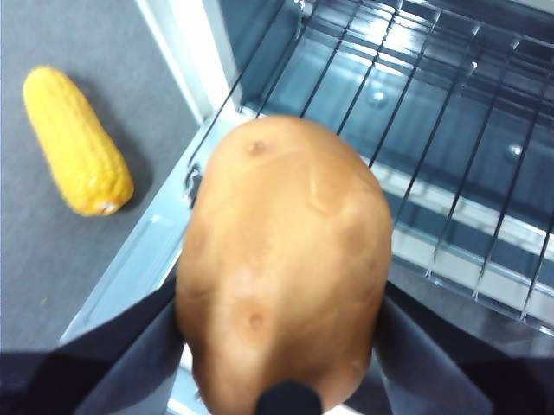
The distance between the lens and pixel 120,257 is 26 cm.
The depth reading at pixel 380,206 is 10 cm.
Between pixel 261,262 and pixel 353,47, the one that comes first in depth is pixel 261,262.
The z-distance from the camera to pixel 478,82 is 26 cm.
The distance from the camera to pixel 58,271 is 28 cm.
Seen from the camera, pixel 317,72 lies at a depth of 28 cm.
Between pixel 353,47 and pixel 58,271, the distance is 27 cm.
